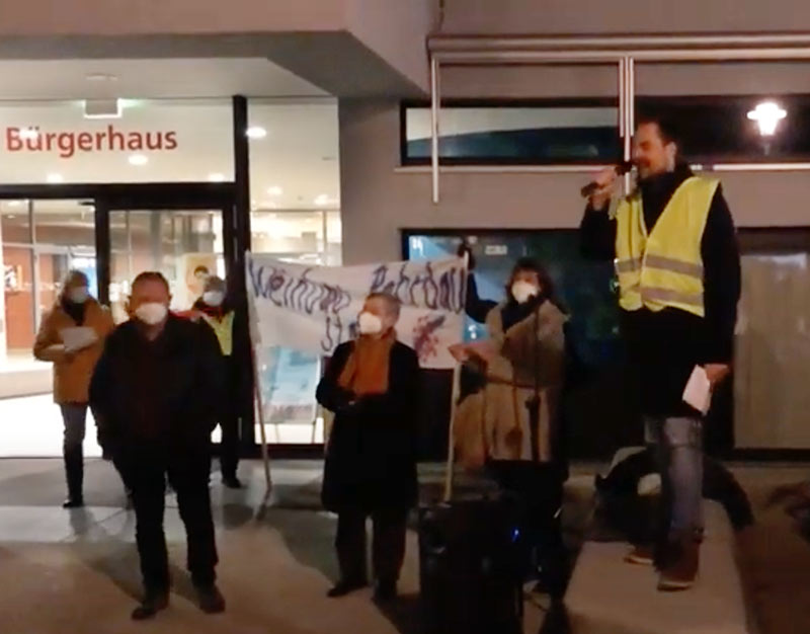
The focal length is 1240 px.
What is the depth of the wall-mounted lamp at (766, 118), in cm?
1016.4
